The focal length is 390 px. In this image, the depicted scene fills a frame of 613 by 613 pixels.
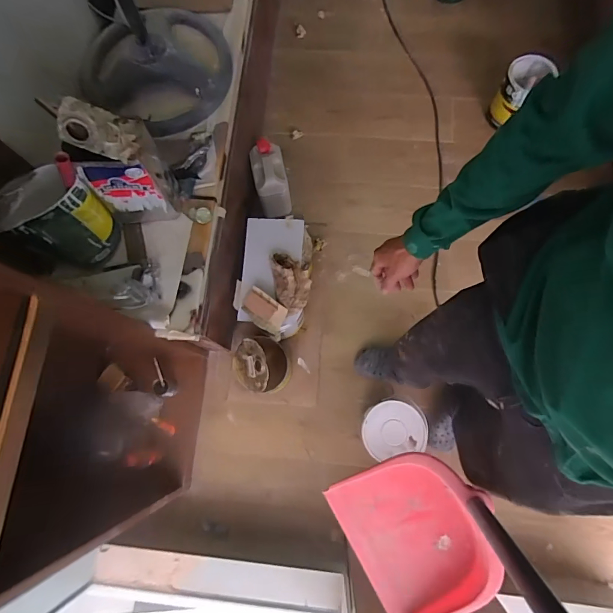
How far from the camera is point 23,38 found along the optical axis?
3.462 feet

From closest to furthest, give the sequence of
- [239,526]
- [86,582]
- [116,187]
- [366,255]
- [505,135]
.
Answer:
1. [505,135]
2. [116,187]
3. [86,582]
4. [239,526]
5. [366,255]

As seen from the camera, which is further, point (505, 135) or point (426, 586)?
point (426, 586)

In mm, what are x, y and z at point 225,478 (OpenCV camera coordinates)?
(-262, 557, 1266)

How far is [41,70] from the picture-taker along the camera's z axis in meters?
1.135

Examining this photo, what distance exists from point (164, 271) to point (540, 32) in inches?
80.42

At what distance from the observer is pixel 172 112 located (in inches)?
43.28

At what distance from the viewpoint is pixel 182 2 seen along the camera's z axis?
1.174 meters

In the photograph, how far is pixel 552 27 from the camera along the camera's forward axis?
5.905ft

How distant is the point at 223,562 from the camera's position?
3.546 ft

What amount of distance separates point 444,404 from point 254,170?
3.243 feet

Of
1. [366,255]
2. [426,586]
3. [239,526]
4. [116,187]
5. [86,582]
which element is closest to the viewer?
[426,586]

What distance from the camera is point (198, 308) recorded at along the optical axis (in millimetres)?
963

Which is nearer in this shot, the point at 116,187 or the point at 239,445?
the point at 116,187

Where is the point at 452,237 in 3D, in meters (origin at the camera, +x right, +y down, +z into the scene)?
(0.200, -0.095, 0.534)

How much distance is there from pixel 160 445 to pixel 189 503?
0.208 metres

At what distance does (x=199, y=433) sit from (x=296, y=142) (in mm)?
1144

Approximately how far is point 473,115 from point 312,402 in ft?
4.232

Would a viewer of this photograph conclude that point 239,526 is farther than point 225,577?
Yes

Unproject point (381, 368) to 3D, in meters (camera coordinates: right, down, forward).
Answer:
(0.234, 0.193, 1.226)

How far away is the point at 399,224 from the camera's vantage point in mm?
1508

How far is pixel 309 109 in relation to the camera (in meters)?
1.568

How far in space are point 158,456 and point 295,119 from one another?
1.340 meters
